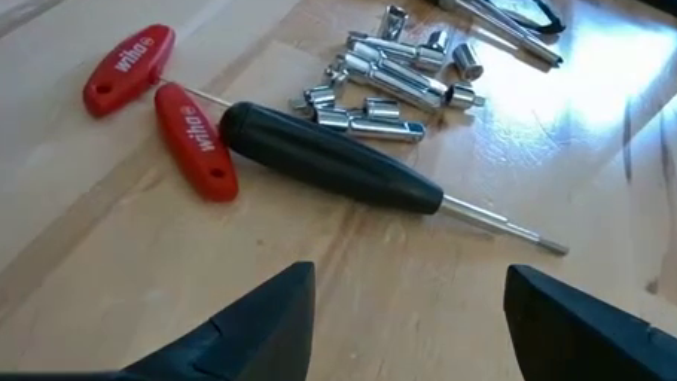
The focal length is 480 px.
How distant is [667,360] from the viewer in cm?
6.0

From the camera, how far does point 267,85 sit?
0.993 ft

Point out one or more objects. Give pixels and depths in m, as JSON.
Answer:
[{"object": "black screwdriver", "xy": [338, 170], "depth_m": 0.243}]

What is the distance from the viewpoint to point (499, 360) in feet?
0.712

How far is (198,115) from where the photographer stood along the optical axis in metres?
0.249

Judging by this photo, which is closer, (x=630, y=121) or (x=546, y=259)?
(x=546, y=259)

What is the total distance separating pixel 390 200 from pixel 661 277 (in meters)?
0.174

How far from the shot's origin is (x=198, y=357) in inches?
2.52

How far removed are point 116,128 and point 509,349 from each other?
224 mm

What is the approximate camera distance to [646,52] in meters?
0.481

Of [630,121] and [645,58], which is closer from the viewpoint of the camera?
[630,121]

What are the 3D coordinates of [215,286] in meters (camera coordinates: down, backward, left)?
(0.041, -0.208, 0.053)

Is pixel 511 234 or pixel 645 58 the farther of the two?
pixel 645 58

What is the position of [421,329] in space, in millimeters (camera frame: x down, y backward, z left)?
(64, -218, -38)

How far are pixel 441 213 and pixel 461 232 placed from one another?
0.052 ft

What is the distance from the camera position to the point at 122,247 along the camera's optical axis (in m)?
0.210

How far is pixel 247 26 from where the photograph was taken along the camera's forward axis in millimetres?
338

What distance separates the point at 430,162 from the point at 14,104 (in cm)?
22.5
